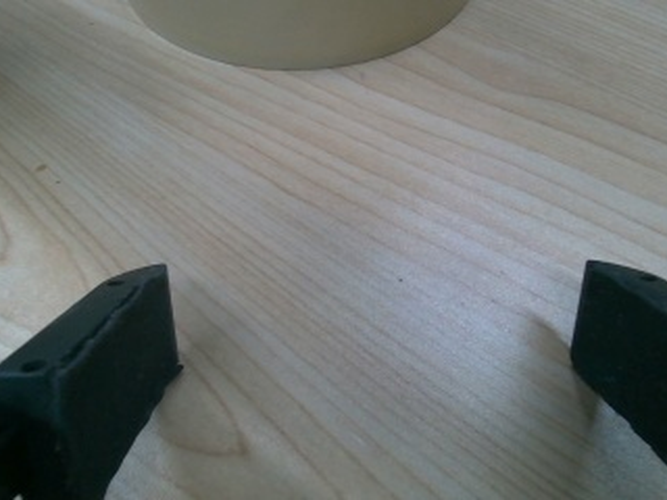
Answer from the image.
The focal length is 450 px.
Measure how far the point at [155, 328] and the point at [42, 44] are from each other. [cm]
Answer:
12.5 centimetres
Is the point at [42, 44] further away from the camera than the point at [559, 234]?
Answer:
Yes
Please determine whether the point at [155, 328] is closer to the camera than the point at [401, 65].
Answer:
Yes
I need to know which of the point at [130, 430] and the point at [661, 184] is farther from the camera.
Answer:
The point at [661, 184]
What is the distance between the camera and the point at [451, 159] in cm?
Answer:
12.5 centimetres
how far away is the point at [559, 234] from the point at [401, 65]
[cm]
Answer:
7.1 centimetres
